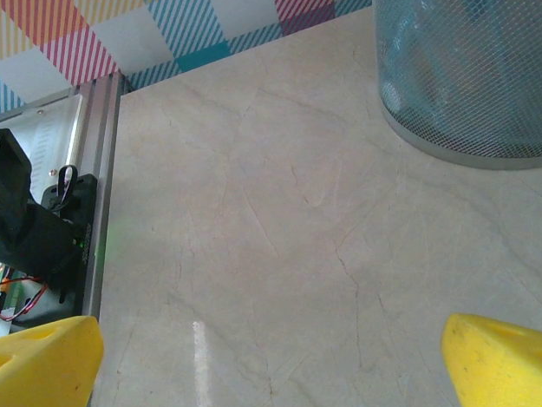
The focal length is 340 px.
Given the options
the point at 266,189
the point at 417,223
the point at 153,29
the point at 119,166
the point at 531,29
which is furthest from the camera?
the point at 153,29

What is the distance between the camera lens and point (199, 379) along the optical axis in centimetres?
26.2

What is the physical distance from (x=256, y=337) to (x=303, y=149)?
19.1cm

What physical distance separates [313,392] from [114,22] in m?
0.524

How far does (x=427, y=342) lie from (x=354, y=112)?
0.236 meters

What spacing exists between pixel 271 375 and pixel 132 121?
369mm

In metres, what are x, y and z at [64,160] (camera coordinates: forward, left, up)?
(0.448, 0.276, 0.057)

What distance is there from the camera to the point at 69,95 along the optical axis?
53.5 centimetres

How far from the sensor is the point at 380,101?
0.362 meters

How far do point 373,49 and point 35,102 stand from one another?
1.730ft

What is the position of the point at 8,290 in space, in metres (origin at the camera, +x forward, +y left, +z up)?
(0.342, 0.270, -0.089)

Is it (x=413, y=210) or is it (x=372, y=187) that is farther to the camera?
(x=372, y=187)

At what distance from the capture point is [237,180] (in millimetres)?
358

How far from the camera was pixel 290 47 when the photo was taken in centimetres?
45.9

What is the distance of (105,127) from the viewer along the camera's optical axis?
46.8 cm

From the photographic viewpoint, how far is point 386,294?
26.2cm

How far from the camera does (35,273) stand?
0.324 meters

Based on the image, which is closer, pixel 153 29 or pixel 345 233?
pixel 345 233

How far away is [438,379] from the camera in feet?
0.740

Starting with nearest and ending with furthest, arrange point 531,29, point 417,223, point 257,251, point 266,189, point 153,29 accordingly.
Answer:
point 531,29
point 417,223
point 257,251
point 266,189
point 153,29

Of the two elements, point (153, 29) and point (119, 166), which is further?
point (153, 29)

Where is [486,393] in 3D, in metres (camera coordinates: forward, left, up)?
(0.077, -0.049, -0.043)

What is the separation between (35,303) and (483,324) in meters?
0.377
